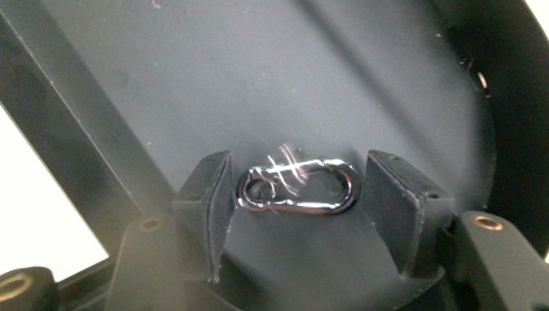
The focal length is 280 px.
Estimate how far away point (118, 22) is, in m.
0.117
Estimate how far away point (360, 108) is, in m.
0.117
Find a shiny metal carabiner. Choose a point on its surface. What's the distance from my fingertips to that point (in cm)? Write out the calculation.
Where the fingertips would meet: pixel (296, 171), depth ≈ 11.2 cm
Shiny metal carabiner: pixel (271, 175), depth ≈ 9.7 cm
Ahead = object depth - fingertip depth = 9.7 - 11.2 = -1.5 cm
Right of the fingertips ≈ -1.0 cm
Down from the fingertips ≈ 0.0 cm
Straight-line distance = sqrt(ahead^2 + right^2 + down^2) = sqrt((-1.5)^2 + (-1.0)^2 + 0.0^2) = 1.8 cm
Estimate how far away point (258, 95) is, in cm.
11.7
